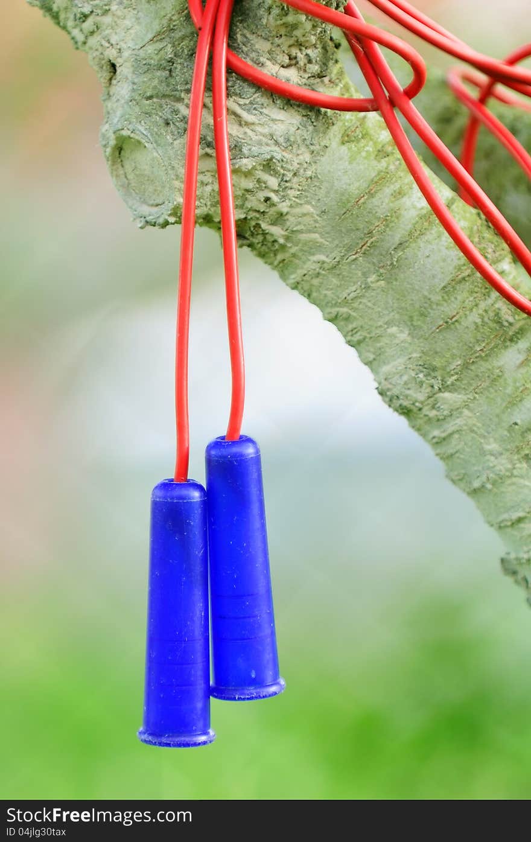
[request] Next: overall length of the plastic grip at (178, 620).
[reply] Around 113 mm, longest side.
